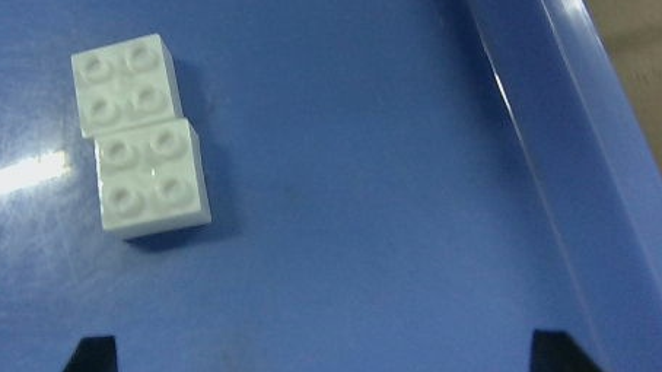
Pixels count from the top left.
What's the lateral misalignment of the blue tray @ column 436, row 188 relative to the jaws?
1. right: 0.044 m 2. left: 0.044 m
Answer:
1
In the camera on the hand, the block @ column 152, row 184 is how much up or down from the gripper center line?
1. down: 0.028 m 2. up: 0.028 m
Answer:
2
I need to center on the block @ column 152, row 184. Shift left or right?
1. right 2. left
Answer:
2
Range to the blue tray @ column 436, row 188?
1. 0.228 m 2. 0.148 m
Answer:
1
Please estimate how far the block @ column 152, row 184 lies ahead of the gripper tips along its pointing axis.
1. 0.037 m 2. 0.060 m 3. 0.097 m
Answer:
2
